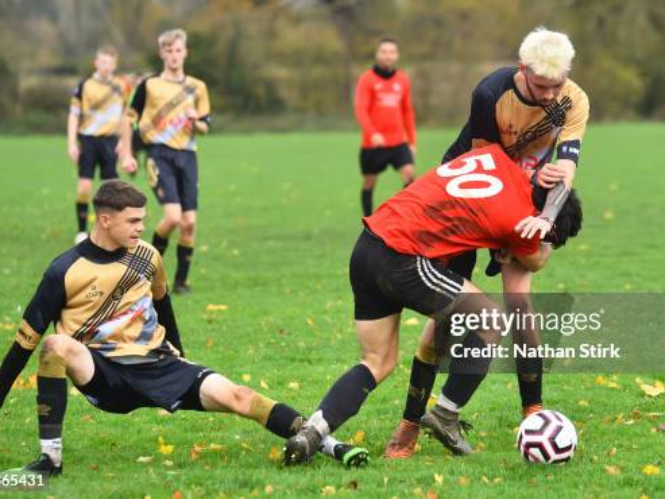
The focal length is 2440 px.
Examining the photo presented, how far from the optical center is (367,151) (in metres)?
33.1

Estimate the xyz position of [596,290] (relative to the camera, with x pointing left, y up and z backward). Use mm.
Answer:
(-2521, -392, -23285)

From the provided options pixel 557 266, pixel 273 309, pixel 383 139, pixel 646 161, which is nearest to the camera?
pixel 273 309

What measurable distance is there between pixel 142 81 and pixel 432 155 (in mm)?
37164

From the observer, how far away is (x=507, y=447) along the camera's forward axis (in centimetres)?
1285

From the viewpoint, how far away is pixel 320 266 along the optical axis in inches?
1062

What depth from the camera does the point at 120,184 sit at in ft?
39.1

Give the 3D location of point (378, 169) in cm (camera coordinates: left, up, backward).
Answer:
(-62, 109, -3318)

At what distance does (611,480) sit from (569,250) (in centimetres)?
1764

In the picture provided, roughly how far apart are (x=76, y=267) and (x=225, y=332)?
7.92 metres

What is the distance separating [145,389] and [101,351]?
286mm

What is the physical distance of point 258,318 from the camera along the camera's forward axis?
20712 millimetres

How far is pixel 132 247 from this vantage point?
12.1 meters

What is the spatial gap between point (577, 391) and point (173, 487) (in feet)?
16.1

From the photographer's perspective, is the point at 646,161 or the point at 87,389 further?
the point at 646,161

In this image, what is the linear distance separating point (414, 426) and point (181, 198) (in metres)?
11.3

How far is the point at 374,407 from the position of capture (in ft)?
48.0

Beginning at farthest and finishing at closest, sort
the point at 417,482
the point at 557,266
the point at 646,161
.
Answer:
the point at 646,161, the point at 557,266, the point at 417,482

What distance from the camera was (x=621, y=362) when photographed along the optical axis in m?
16.8

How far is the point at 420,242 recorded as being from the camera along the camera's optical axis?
11.6m

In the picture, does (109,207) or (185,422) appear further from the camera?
(185,422)

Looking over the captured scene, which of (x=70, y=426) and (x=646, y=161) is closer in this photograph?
(x=70, y=426)

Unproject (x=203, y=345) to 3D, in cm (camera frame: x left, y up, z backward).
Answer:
(98, -73, -1851)
